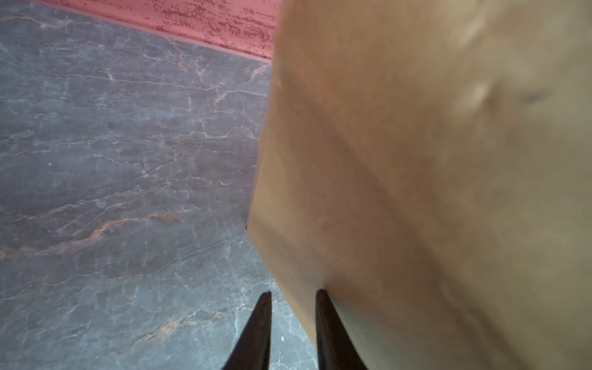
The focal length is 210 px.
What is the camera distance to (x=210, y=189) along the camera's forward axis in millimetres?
247

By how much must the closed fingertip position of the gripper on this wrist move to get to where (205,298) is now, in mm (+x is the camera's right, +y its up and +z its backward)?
(-87, -56, -113)

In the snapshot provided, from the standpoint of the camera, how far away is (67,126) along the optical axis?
24.0 centimetres

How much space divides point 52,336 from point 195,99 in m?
0.264

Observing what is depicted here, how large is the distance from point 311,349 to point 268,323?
0.170 metres

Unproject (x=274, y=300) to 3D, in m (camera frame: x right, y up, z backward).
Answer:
(-0.020, -0.114, -0.217)

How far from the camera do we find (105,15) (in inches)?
12.61

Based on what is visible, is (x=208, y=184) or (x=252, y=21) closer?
(x=208, y=184)

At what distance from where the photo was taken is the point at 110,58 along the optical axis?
0.285m

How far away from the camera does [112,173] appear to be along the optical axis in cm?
23.2

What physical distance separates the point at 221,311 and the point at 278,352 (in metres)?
0.067

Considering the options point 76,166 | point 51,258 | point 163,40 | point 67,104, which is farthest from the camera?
point 163,40

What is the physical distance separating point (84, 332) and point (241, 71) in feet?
1.091

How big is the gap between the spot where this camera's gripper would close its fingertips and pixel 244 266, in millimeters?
144

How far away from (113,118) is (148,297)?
203mm

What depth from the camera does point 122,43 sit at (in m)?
0.297

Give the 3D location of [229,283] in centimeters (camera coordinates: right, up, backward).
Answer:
(-6.6, -9.6, -21.6)

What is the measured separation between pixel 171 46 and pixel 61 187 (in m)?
0.227

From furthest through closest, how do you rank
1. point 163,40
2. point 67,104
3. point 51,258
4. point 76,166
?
point 163,40
point 67,104
point 76,166
point 51,258

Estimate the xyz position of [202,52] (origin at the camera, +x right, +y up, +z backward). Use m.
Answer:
(-0.139, 0.187, -0.319)

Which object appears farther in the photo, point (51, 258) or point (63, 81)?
point (63, 81)

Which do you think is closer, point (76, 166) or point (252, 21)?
point (76, 166)

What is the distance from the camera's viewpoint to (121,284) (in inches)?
7.78

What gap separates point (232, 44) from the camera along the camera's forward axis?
0.350 m

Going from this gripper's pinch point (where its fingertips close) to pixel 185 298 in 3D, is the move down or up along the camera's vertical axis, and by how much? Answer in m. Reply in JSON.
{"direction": "down", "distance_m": 0.055}

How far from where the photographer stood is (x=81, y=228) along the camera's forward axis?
0.207 metres
